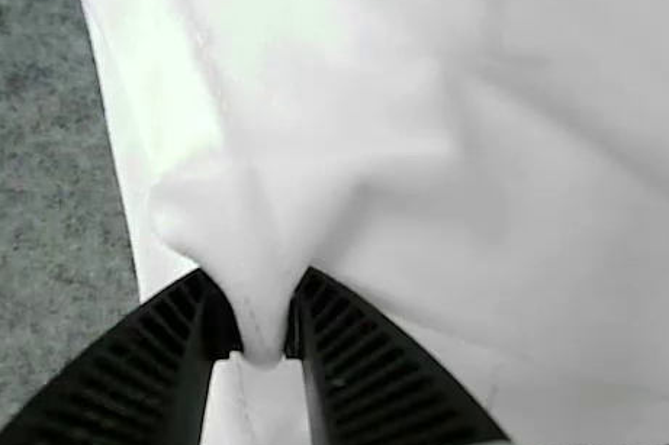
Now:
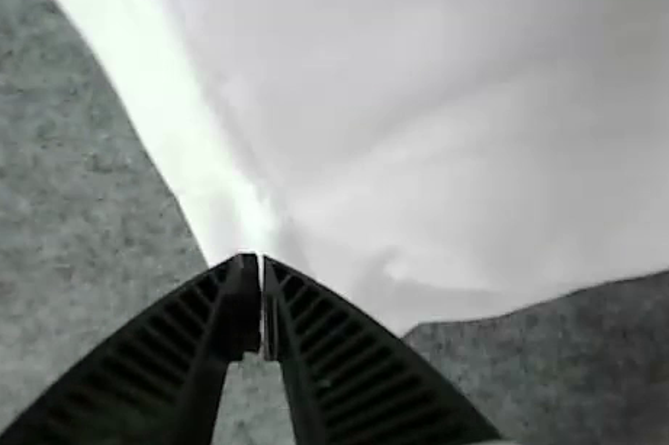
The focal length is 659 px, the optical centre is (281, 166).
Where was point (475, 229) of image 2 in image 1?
hidden
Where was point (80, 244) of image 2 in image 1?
[37, 354]
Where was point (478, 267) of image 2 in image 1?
out of view
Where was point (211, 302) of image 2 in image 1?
on the gripper
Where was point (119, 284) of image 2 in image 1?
hidden
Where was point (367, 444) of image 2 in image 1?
on the gripper
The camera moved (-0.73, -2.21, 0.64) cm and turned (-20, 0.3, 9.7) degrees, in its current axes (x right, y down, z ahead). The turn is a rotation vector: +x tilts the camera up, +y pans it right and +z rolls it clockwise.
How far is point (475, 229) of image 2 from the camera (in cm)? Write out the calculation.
In image 1: hidden, so can't triangulate
Depth ≈ 15.5 cm
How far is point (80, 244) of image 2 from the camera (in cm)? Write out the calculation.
In image 1: (37, 354)
Lens distortion: small
Without the rotation = (37, 354) rotated by (20, -0.3, -9.7) degrees = (59, 157)
Parallax in y = 157 - 244 = -87 px
Pixels from centre = 157 - 166 = -9 px
Depth = (focal length × move down - pixels from centre × move ahead) / parallax = (659 × (-2.21) - (-9) × 0.64) / (-87) = (-1456.39 - (-5.76)) / (-87) = -1450.63 / (-87) = 16.7 cm
